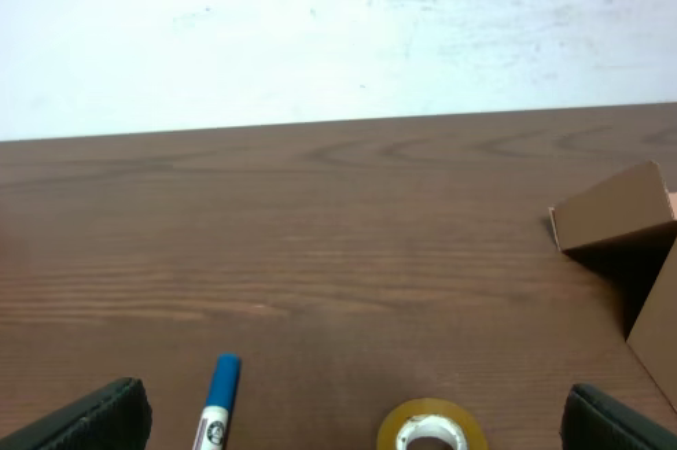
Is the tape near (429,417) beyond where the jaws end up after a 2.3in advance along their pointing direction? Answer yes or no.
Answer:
Yes
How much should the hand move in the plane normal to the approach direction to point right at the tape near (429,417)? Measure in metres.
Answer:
You'd move 0.042m right and 0.115m down.
